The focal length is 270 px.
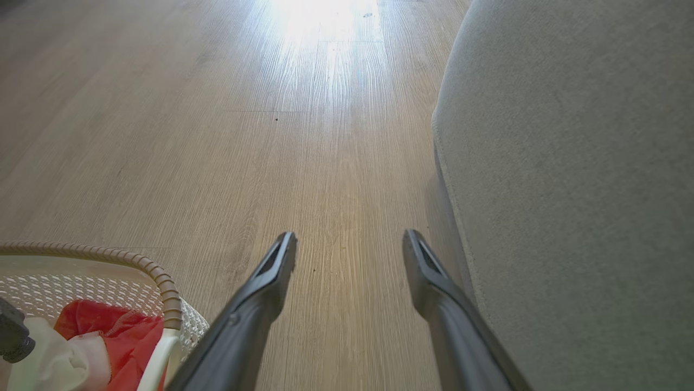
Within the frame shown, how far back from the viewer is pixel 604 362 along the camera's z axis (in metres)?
0.115

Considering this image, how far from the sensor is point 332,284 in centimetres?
34.9

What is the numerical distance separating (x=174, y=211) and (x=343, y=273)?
0.282m

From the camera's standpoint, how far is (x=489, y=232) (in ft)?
0.686

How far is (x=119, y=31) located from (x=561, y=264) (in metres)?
1.153

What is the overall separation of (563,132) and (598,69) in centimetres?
3.3

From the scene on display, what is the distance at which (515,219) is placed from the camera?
0.588 ft

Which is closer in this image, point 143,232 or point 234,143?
point 143,232

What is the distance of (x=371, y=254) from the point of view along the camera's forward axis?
0.371 m

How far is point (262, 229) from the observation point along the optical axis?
396 millimetres

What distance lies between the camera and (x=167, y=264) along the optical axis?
366 mm

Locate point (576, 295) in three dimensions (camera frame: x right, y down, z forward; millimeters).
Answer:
(115, 50, 131)

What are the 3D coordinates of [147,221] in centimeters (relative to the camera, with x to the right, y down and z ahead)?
(-30.4, 4.1, 40.6)

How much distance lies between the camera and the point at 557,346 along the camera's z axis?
0.463ft

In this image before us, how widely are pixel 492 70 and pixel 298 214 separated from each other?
0.303 m

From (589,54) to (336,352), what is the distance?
0.333 meters

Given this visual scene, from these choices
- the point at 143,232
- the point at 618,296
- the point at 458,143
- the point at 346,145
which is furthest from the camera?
the point at 346,145

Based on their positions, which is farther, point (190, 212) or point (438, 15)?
point (438, 15)

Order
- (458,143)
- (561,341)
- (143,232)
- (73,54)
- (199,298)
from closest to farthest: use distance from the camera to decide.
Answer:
(561,341) → (458,143) → (199,298) → (143,232) → (73,54)

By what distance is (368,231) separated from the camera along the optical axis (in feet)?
1.285

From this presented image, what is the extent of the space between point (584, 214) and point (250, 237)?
0.368 metres

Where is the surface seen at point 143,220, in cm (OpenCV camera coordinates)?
(-31.1, 3.9, 40.7)

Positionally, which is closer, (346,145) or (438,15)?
(346,145)
